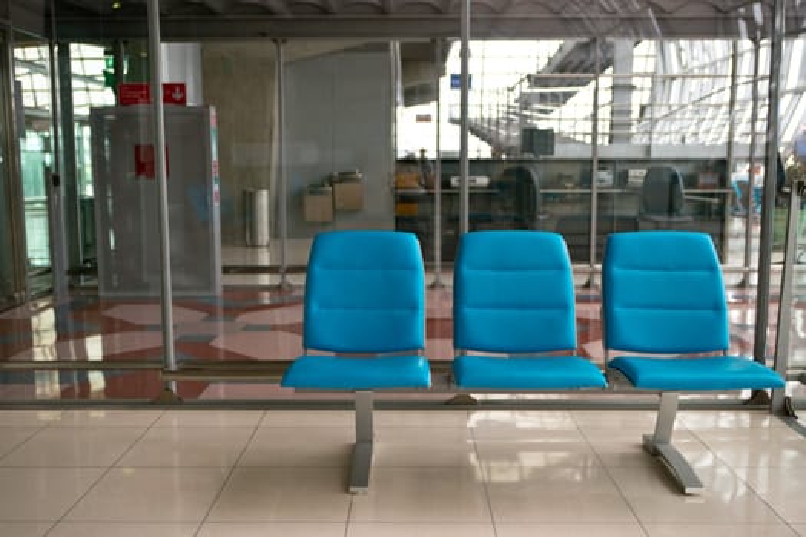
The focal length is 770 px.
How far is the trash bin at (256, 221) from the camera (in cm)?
457.4
